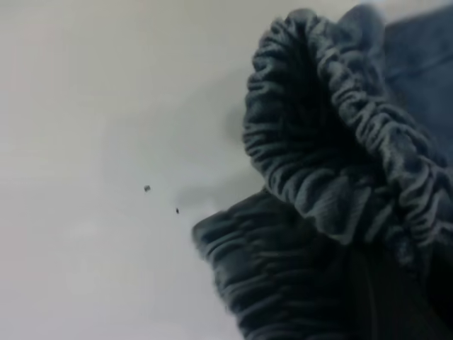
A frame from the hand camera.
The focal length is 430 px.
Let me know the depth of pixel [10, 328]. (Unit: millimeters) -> 280 millimeters
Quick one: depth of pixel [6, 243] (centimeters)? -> 29.0 centimeters
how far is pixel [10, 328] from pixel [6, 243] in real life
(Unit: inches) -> 2.1 inches
